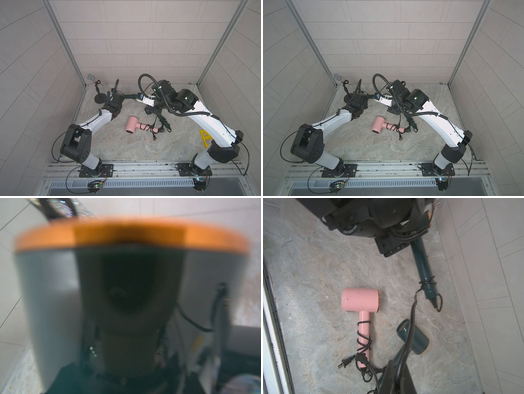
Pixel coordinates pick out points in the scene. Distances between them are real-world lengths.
The Euclidean distance from point (332, 241) to point (478, 321) measures 71.5 cm.
The Euclidean distance from point (499, 307) to point (368, 350) measures 53.8 cm.
The Euclidean distance from point (357, 329) to point (456, 283) measures 54.3 cm.
